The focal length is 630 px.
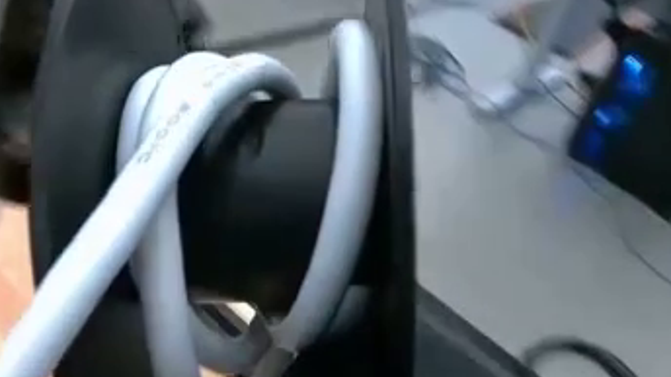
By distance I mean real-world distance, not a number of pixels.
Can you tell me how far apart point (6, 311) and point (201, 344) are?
26.7 centimetres

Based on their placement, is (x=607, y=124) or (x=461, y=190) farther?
(x=607, y=124)

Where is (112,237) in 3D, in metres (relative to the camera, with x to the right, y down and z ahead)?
(-0.028, 0.006, 0.077)

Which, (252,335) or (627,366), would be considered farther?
(627,366)

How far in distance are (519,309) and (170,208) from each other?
1592 millimetres

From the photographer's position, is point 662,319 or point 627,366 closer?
point 627,366

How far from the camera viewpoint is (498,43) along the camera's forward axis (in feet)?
9.704

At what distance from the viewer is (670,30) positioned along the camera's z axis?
204.9cm

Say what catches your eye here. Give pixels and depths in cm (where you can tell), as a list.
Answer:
- black spool (235, 215): 9.0 cm
- white cord (176, 254)

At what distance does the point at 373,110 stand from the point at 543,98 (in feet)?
8.820

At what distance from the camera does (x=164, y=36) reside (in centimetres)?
11.2

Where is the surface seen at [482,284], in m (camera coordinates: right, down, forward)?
(0.372, 0.244, 1.607)

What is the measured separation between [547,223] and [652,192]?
1.651 ft

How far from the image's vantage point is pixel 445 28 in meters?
2.941

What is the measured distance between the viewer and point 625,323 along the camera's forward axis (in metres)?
1.634

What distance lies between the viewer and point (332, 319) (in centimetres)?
8.5

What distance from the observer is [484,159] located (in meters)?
2.107

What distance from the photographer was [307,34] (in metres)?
2.476
